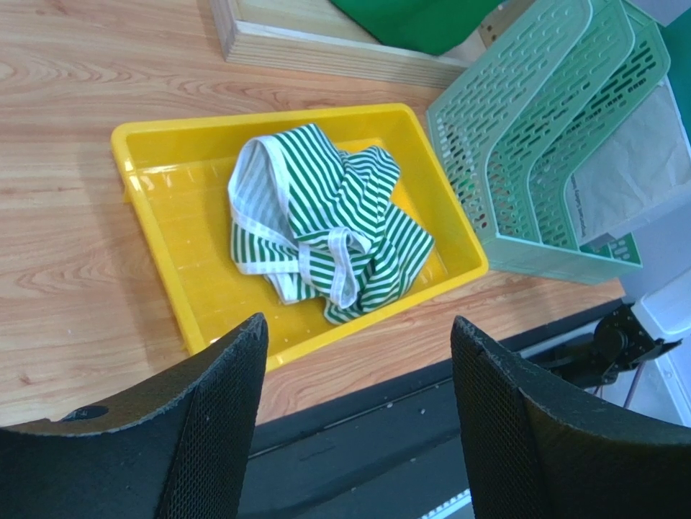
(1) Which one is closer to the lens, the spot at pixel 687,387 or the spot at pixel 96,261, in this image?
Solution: The spot at pixel 96,261.
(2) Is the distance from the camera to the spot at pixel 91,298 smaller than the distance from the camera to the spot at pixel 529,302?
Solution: Yep.
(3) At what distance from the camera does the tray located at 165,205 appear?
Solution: 46.7 cm.
